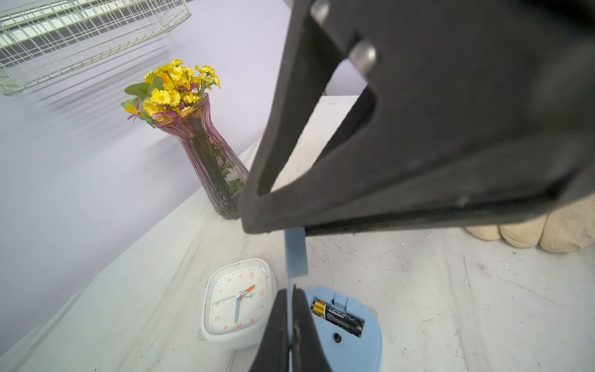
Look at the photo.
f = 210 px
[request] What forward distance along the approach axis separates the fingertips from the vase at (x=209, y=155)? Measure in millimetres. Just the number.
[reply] 285
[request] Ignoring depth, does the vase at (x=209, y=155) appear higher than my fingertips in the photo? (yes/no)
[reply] Yes
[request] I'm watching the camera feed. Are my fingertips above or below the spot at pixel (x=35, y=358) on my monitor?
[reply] Above
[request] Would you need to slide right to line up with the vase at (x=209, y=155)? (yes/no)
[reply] No
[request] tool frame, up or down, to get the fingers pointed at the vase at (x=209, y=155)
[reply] down
